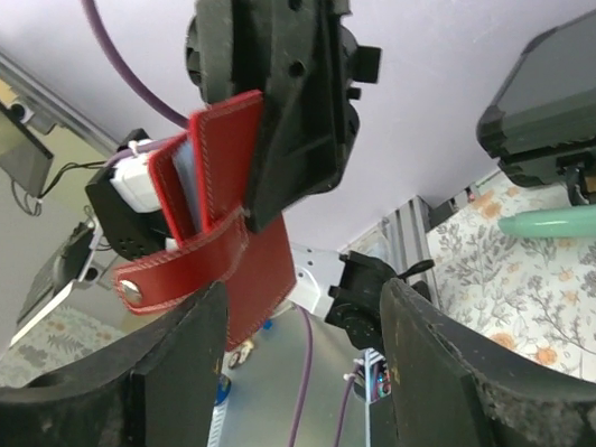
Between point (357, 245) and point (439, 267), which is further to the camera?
point (357, 245)

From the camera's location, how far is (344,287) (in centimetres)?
53.5

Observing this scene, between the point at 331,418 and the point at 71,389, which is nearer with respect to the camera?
the point at 71,389

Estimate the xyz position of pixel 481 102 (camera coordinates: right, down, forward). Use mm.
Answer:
(278, -183, 729)

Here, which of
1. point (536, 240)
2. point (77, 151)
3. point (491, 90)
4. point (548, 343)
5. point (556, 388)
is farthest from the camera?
point (77, 151)

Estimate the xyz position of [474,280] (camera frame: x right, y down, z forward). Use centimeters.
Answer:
(22.0, 7.1, 60.1)

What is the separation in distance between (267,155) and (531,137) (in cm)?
43.2

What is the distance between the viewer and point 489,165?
0.785 m

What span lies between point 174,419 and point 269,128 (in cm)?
16.0

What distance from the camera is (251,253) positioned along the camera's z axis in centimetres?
21.6

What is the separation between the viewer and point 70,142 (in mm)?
816

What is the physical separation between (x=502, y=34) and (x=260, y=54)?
1.797 ft

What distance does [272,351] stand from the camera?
0.882 m

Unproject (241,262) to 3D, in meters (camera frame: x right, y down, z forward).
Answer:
(-0.024, 0.017, 0.208)

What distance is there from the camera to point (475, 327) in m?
0.550

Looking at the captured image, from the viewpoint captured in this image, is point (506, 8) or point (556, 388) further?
point (506, 8)

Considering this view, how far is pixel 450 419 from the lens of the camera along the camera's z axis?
7.3 cm

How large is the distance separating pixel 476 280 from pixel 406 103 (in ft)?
0.982

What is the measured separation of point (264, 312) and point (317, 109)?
108 millimetres

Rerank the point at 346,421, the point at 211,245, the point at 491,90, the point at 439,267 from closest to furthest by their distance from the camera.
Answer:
1. the point at 211,245
2. the point at 346,421
3. the point at 439,267
4. the point at 491,90

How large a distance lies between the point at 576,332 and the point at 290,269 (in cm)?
34.3

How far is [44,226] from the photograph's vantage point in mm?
2299

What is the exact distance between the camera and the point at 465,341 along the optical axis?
0.298 feet
